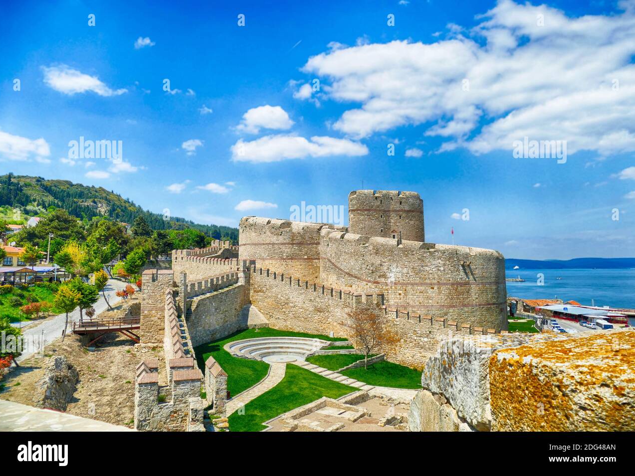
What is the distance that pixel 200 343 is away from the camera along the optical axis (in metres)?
22.7

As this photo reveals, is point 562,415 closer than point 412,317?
Yes

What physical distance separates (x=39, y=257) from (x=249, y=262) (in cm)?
4142

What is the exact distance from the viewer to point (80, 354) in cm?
2085

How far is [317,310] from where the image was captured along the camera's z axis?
2575 centimetres

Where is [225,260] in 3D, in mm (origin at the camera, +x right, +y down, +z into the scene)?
(-8060, 1977, 32453)

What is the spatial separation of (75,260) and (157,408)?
44.1 m

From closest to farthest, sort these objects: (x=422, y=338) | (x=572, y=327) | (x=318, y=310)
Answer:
1. (x=422, y=338)
2. (x=318, y=310)
3. (x=572, y=327)

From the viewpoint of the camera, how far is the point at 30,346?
866 inches

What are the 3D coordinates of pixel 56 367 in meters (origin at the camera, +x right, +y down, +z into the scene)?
(-12.24, 6.06, 17.38)

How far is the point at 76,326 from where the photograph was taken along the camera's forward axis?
23875 mm

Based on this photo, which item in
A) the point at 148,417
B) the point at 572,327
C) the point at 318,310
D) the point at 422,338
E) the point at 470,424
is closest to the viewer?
the point at 470,424

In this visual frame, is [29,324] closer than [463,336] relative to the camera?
No

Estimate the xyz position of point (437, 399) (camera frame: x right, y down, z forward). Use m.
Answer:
(1.16, 1.56, 3.58)

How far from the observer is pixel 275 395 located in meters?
15.9

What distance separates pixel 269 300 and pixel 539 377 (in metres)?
26.3

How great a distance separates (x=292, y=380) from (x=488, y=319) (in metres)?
13.1

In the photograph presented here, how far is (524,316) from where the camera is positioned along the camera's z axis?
38.4m

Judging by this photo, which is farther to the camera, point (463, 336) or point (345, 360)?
point (345, 360)

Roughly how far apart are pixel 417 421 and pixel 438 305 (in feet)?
63.6

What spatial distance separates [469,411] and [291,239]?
27.8 metres

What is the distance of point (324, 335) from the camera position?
25326 mm

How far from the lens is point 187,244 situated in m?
79.7
